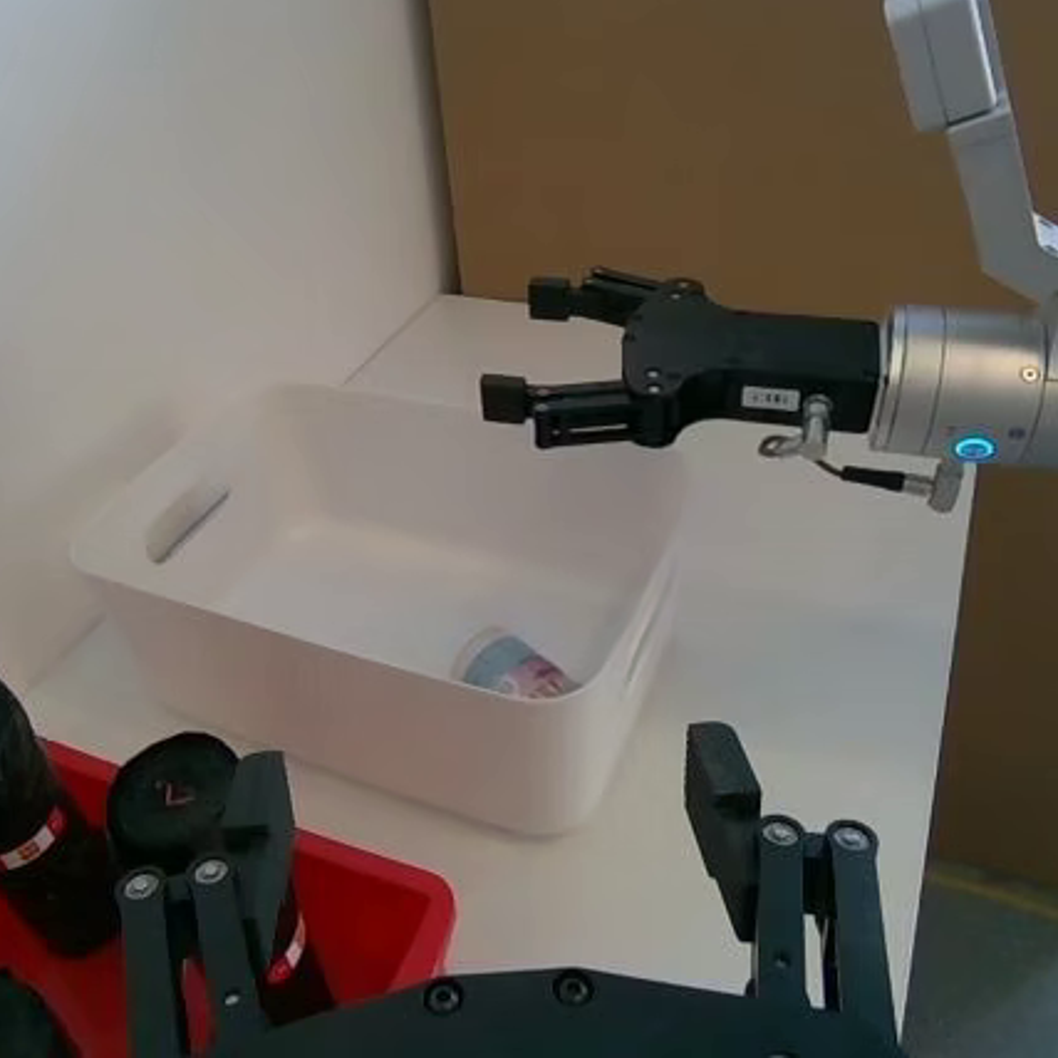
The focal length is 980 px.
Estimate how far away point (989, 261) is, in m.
0.320
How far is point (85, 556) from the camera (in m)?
0.521
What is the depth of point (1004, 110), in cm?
29.1
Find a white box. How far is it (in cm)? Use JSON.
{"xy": [298, 573], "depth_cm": 64.6}
